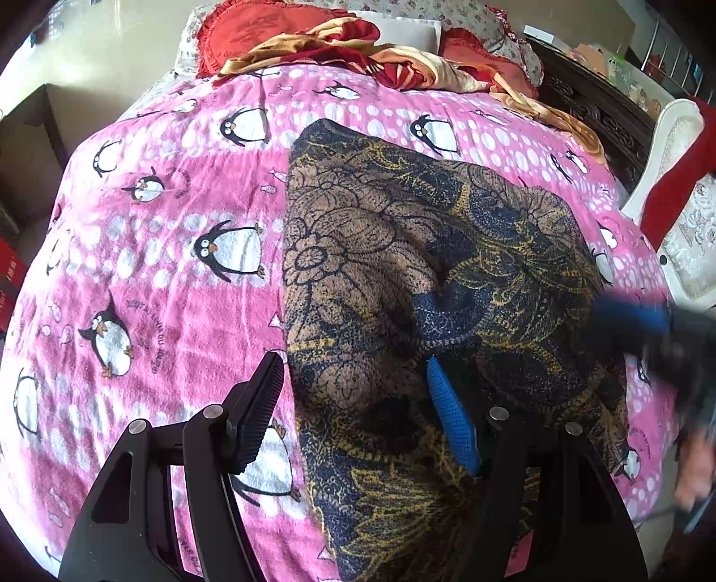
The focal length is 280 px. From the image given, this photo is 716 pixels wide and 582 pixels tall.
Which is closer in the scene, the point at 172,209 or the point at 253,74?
the point at 172,209

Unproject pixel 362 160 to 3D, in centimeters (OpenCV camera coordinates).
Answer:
(0.6, -9.0, 17.2)

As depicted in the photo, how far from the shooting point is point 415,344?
4.95 inches

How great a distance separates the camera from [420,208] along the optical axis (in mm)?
158

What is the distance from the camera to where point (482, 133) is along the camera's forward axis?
0.24 meters

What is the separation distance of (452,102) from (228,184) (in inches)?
11.23

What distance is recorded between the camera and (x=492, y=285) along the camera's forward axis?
0.14 m

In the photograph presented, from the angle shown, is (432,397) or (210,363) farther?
(210,363)

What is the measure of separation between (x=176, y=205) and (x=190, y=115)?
0.13 metres

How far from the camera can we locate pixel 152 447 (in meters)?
0.06

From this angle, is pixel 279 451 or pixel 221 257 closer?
pixel 279 451

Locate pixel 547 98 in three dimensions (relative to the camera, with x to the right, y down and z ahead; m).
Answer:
(0.903, -0.910, 0.802)

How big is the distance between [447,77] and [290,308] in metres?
0.40

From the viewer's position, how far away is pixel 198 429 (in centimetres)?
6.4

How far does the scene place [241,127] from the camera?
0.707 ft

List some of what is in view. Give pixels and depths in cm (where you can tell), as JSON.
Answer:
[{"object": "white chair", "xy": [671, 148]}, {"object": "dark headboard", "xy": [590, 107]}, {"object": "pink penguin blanket", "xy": [170, 233], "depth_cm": 16.9}]

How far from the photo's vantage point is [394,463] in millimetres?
90

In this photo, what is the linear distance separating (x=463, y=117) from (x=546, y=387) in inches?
11.07
